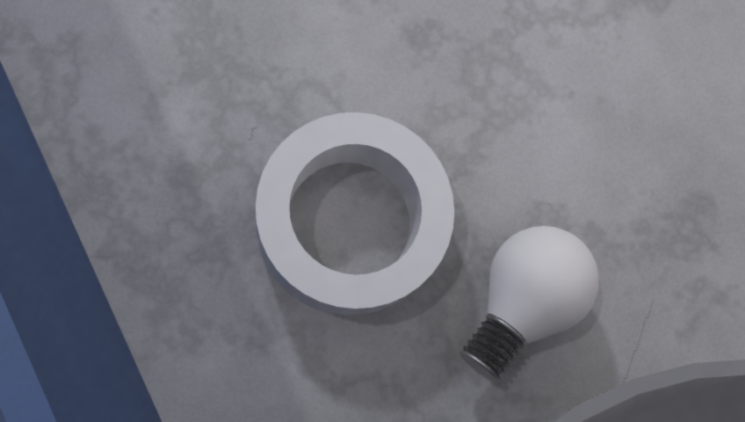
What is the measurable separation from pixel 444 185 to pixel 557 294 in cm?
3.8

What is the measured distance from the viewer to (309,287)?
0.736ft

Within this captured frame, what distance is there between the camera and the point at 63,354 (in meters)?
0.142

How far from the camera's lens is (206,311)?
0.785 ft

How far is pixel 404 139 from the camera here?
9.21 inches

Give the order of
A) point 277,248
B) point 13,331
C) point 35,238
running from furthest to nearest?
point 277,248 → point 35,238 → point 13,331

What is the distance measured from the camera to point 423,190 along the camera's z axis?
0.232m

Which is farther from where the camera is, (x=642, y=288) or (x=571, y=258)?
(x=642, y=288)

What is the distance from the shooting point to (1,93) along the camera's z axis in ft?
0.703

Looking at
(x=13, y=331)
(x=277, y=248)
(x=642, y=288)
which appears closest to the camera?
(x=13, y=331)

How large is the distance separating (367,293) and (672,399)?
7.2 centimetres

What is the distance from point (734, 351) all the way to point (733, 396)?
0.051 metres

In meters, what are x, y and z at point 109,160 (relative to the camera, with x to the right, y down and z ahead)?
(-0.067, -0.013, 0.243)

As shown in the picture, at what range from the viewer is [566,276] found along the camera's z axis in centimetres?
22.4

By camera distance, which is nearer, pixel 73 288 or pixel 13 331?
pixel 13 331

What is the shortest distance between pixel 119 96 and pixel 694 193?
15.6 cm

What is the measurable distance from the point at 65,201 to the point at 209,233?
3.7 centimetres

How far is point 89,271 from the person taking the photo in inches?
8.89

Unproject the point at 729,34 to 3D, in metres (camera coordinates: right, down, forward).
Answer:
(0.101, -0.050, 0.271)

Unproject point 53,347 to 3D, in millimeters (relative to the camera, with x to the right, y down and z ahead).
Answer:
(-46, 20, 136)

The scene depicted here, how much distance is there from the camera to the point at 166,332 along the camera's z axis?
0.237 metres

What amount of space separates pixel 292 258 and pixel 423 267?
3.2 centimetres

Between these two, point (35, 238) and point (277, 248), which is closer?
point (35, 238)
